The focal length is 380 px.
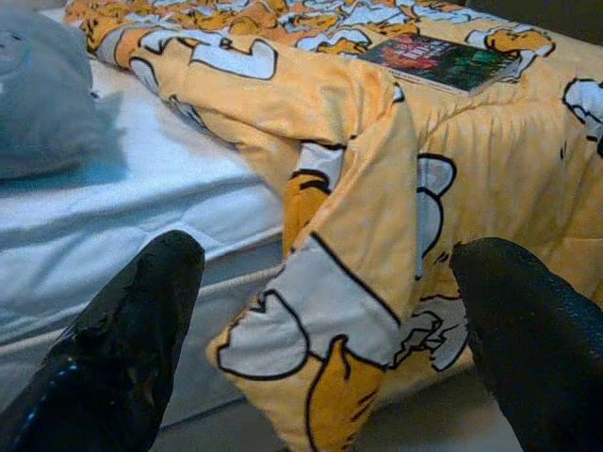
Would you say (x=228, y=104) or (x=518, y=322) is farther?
(x=228, y=104)

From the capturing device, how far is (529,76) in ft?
1.64

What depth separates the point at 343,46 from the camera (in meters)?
0.62

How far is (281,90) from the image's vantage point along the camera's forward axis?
0.39 meters

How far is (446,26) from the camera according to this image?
68.3 cm

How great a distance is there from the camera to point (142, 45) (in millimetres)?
529

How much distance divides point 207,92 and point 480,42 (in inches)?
17.81

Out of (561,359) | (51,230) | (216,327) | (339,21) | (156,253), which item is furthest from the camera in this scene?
(339,21)

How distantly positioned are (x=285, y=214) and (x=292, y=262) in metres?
0.05

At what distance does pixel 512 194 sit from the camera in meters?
0.45

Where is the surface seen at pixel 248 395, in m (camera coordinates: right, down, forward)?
(-0.051, 0.173, 0.379)

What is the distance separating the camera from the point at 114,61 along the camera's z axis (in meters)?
0.60

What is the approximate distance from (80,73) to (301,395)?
39.5cm

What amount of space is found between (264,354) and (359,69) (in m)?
0.33

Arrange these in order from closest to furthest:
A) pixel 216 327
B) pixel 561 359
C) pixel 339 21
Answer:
pixel 561 359, pixel 216 327, pixel 339 21

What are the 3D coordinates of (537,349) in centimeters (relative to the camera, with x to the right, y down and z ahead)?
(4.3, 2.3, 6.8)

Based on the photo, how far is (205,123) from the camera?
40.5 cm

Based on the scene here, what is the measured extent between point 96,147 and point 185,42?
0.22m

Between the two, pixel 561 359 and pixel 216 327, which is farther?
pixel 216 327

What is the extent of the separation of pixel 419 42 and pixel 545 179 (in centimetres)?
29.4

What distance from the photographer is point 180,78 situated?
0.44m

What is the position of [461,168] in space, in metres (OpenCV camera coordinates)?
(0.179, -0.059, 0.419)
